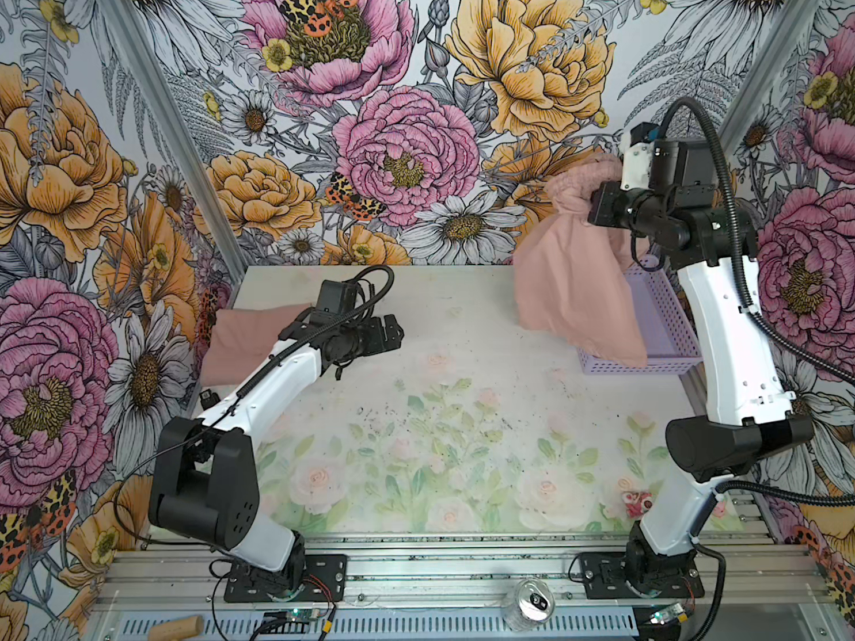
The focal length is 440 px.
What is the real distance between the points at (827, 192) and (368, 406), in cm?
94.0
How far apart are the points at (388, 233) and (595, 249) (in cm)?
60.6
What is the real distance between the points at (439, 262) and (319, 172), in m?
0.413
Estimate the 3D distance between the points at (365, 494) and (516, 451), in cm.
31.5
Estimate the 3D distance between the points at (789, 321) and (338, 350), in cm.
83.5
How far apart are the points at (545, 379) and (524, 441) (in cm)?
16.7
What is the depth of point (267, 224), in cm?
115.9
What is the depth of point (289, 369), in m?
0.566
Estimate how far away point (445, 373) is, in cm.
102.9
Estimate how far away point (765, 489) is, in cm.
48.8
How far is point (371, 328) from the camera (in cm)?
79.5
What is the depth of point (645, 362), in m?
0.803
